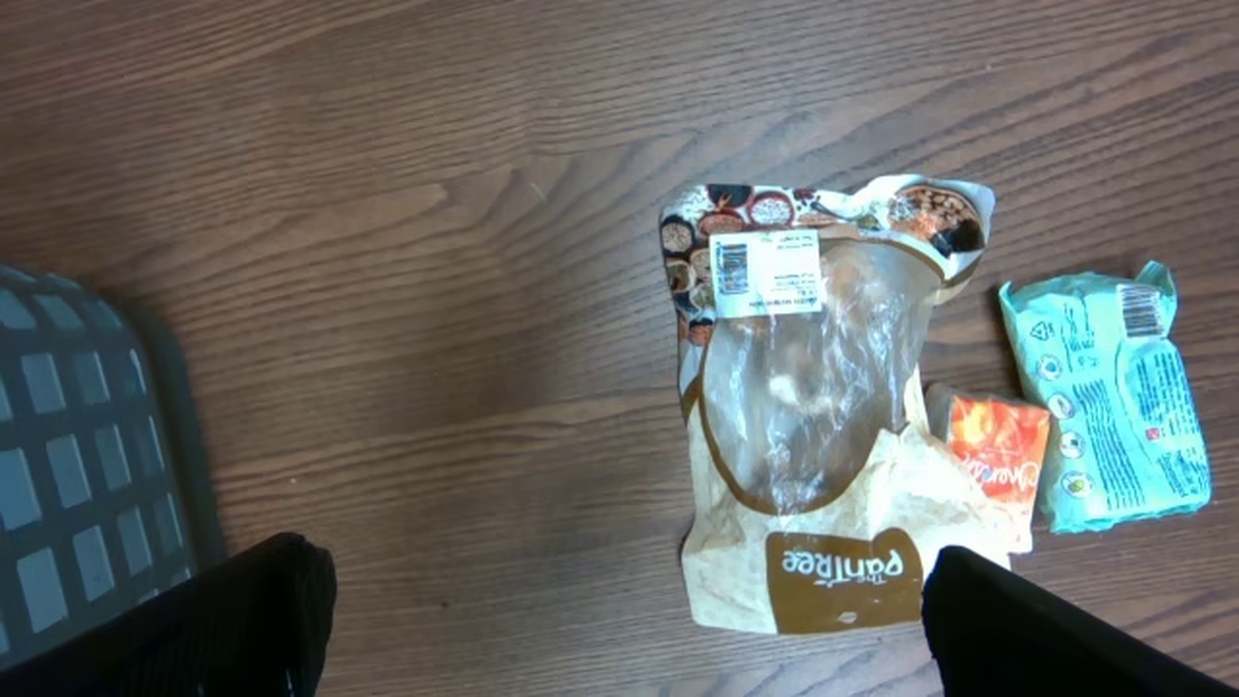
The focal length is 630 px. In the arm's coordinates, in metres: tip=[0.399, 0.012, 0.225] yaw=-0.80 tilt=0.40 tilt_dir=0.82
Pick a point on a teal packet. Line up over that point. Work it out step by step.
Teal packet: at (1125, 473)
Going straight down, the gripper lands at: (630, 392)
Gap right in the picture: about 0.232 m
Gap up in the picture: about -0.031 m
Picture right, in the arm's axes = (cos(yaw), sin(yaw)) = (cos(-0.80), sin(-0.80)) = (0.697, -0.717)
Picture up, in the arm's axes = (-sin(yaw), cos(yaw)) = (0.717, 0.697)
Move = gap right * picture right + gap up * picture up = 0.232 * (0.697, -0.717) + (-0.031) * (0.717, 0.697) = (0.139, -0.188) m
Goal = tip + move = (0.399, 0.012) + (0.139, -0.188) = (0.538, -0.176) m
Length of the move = sqrt(0.139^2 + (-0.188)^2) = 0.234 m
Lined up already (within 0.02 m)? 0.234 >= 0.02, so no
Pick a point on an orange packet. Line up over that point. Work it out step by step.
Orange packet: at (992, 428)
Going straight down, the gripper lands at: (630, 392)
Gap right in the picture: about 0.171 m
Gap up in the picture: about -0.012 m
Picture right, in the arm's axes = (cos(yaw), sin(yaw)) = (cos(-0.80), sin(-0.80)) = (0.697, -0.717)
Picture up, in the arm's axes = (-sin(yaw), cos(yaw)) = (0.717, 0.697)
Move = gap right * picture right + gap up * picture up = 0.171 * (0.697, -0.717) + (-0.012) * (0.717, 0.697) = (0.111, -0.131) m
Goal = tip + move = (0.399, 0.012) + (0.111, -0.131) = (0.510, -0.119) m
Length of the move = sqrt(0.111^2 + (-0.131)^2) = 0.172 m
Lined up already (within 0.02 m)? 0.172 >= 0.02, so no
